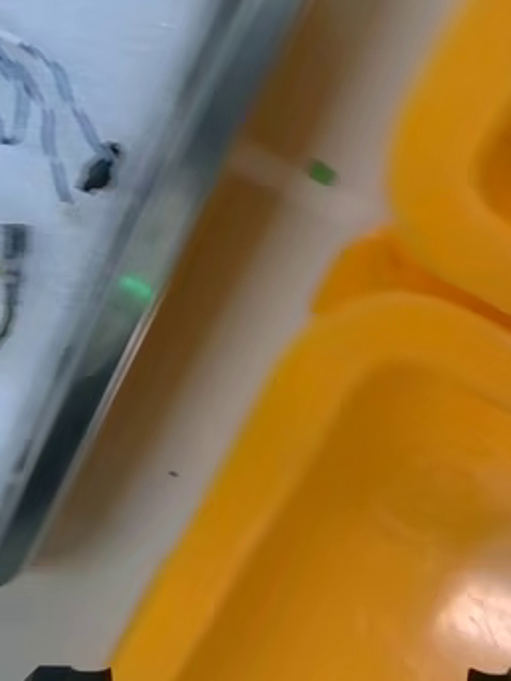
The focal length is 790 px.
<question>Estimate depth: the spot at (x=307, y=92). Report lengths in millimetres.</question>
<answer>194 millimetres.</answer>
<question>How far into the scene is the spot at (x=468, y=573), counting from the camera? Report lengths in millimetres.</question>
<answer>248 millimetres.</answer>
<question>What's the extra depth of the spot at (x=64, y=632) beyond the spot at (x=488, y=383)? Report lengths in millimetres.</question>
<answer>152 millimetres.</answer>
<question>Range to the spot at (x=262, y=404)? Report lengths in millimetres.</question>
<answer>155 millimetres.</answer>
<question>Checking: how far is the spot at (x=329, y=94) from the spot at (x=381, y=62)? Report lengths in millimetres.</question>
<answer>15 millimetres.</answer>
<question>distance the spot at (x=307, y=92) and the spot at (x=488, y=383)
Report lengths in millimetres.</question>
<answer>91 millimetres.</answer>
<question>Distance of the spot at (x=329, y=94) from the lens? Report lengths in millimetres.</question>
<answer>193 millimetres.</answer>
